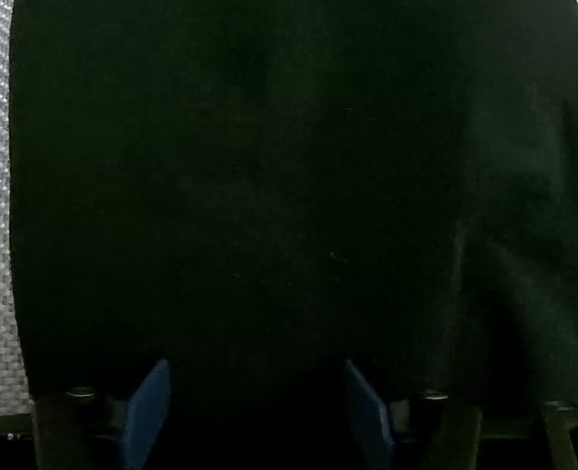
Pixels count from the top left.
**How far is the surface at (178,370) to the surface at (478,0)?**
6.2 inches

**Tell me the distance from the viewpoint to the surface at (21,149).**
6.5 inches

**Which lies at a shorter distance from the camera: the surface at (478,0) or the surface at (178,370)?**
the surface at (178,370)

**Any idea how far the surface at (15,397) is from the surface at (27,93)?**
3.9 inches

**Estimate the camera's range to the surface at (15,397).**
6.4 inches

